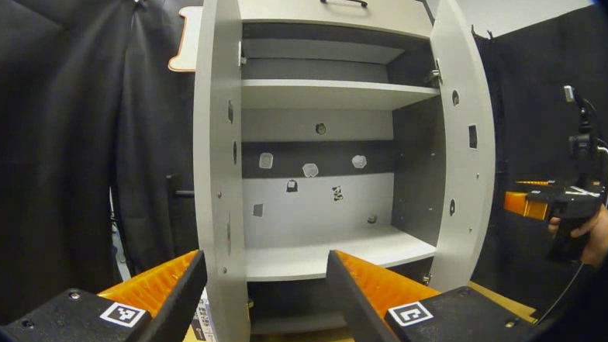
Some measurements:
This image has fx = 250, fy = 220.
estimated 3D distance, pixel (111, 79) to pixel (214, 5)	64.3 centimetres
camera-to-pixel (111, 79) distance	54.5 centimetres
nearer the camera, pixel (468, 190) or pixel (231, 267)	pixel (231, 267)
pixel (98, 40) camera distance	44.4 centimetres
